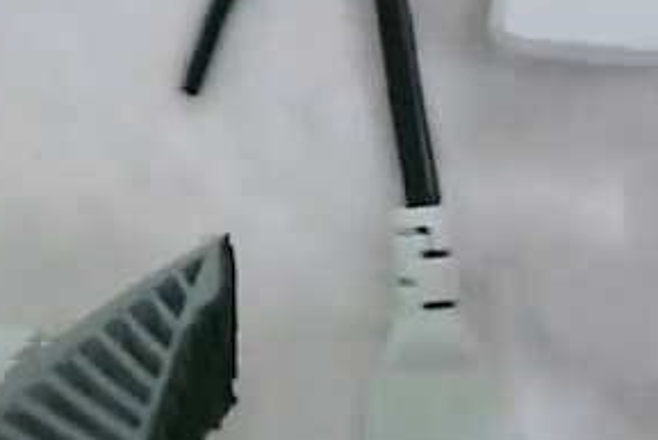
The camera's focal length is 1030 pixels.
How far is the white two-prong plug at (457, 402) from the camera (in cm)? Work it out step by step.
Real span ~ 1.9 cm
Edges: (370, 393), (506, 407)
Span in pixels = sqrt((506 - 370)**2 + (407 - 393)**2) = 137 px
Distance = focal length * real span / span in pixels = 1030 * 1.9 / 137 = 14.3 cm
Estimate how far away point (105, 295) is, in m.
0.168
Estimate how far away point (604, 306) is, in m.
0.151
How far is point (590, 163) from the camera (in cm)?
15.2
